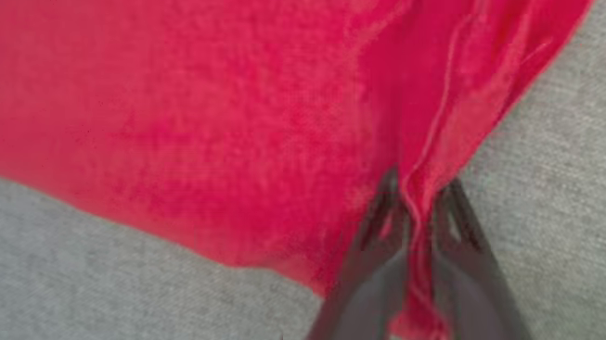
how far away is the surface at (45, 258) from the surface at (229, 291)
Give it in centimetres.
Estimated: 5.2 cm.
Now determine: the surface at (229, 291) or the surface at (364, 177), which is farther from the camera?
It's the surface at (229, 291).
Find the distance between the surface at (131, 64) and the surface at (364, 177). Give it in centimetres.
Straight line: 5.8 cm.
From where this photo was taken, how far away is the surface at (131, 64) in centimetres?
Roughly 11.0 cm from the viewpoint.
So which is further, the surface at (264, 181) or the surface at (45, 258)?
The surface at (45, 258), by depth.
